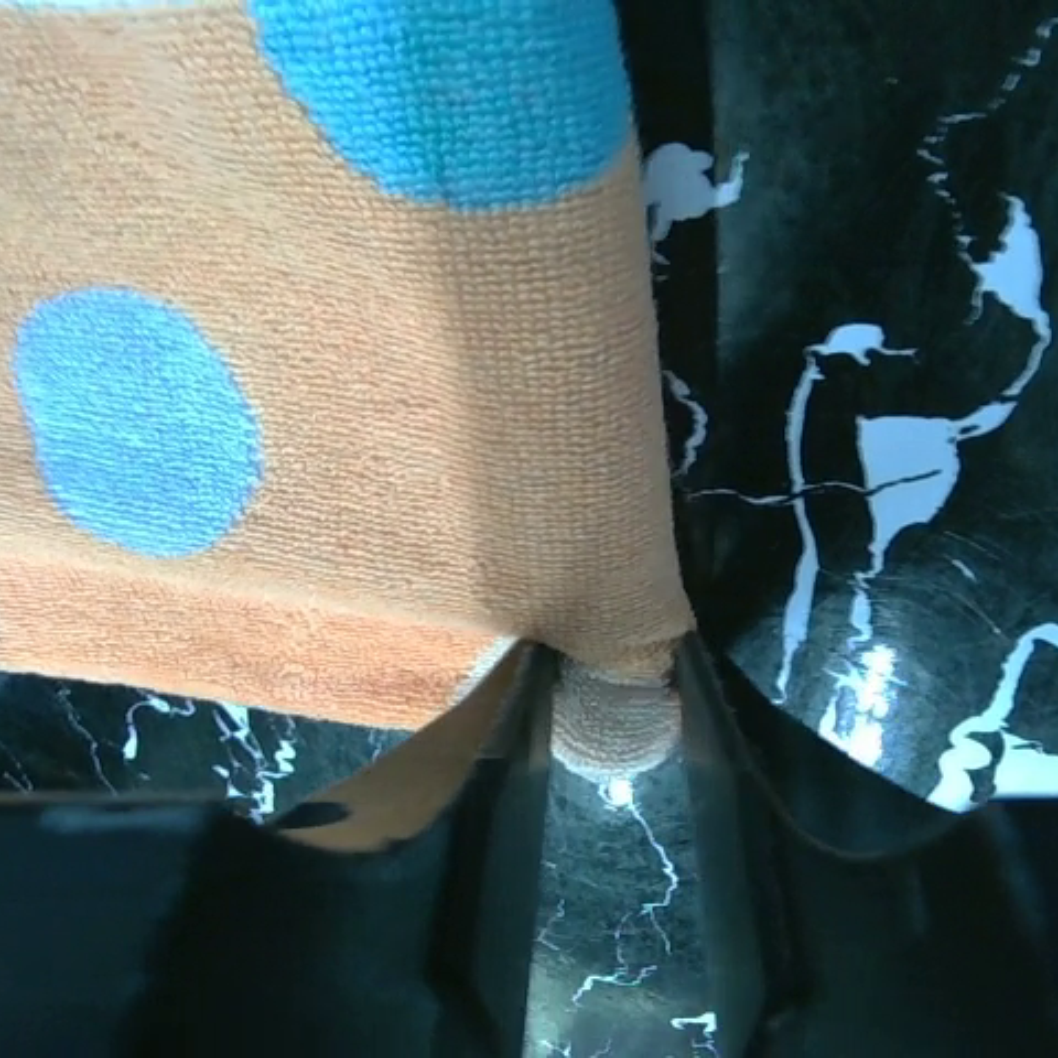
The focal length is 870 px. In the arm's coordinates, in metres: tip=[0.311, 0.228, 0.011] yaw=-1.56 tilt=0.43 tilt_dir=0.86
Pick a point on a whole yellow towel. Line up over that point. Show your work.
Whole yellow towel: at (287, 380)
Where the gripper would land: (615, 650)
Error right in the picture ≈ -0.043 m
Error up in the picture ≈ 0.050 m
Picture right, in the arm's axes = (cos(yaw), sin(yaw)) = (cos(-1.56), sin(-1.56)) = (0.011, -1.000)
Picture up, in the arm's axes = (-sin(yaw), cos(yaw)) = (1.000, 0.011)
Move = error right × picture right + error up × picture up = -0.043 × (0.011, -1.000) + 0.050 × (1.000, 0.011) = (0.050, 0.044) m
Goal = tip + move = (0.311, 0.228) + (0.050, 0.044) = (0.361, 0.272) m
Distance to move = √(0.050² + 0.044²) = 0.067 m
Lined up to begin with (within 0.02 m)? 0.067 ≥ 0.02, so no
